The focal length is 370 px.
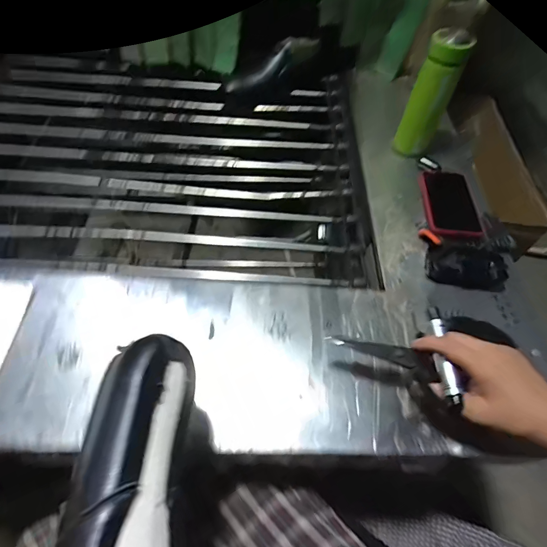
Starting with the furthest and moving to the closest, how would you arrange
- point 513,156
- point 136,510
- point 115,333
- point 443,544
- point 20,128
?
1. point 513,156
2. point 20,128
3. point 443,544
4. point 115,333
5. point 136,510

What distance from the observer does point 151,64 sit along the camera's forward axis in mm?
804

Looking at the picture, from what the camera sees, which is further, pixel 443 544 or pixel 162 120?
pixel 162 120

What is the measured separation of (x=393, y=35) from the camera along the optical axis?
735 mm

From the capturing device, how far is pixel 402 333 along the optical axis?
0.476 m

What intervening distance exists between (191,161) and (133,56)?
31.3 centimetres

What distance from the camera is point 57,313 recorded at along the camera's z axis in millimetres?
452

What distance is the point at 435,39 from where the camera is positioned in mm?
550

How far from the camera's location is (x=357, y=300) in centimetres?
49.9

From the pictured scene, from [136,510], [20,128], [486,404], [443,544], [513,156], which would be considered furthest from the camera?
[513,156]

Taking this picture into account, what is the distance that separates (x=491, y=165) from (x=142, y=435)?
987 mm

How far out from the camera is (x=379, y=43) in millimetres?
756

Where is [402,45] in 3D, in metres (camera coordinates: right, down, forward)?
(0.261, -0.461, 0.741)

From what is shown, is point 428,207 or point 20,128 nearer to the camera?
point 428,207

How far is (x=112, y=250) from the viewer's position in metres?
1.284

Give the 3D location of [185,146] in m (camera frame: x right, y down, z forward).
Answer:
(-0.175, -0.251, 0.728)

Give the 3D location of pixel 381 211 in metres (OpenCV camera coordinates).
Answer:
(0.177, -0.100, 0.599)

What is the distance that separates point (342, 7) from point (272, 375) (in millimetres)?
708

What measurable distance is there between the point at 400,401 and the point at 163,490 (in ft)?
0.920

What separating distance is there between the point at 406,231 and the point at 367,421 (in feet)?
0.989

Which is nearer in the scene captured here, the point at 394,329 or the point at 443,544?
the point at 394,329

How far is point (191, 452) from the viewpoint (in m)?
0.481

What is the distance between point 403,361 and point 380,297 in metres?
0.118
